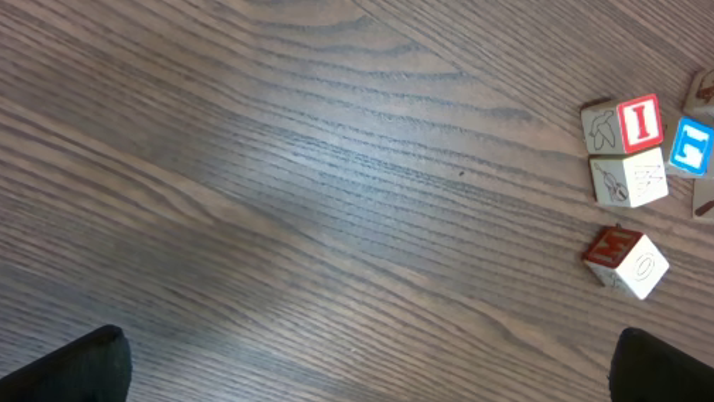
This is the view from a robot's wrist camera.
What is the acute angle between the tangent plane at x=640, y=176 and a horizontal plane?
2°.
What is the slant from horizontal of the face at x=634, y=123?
2°.
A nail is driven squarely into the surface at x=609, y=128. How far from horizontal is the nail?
1°.
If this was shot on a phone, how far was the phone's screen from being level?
16°.
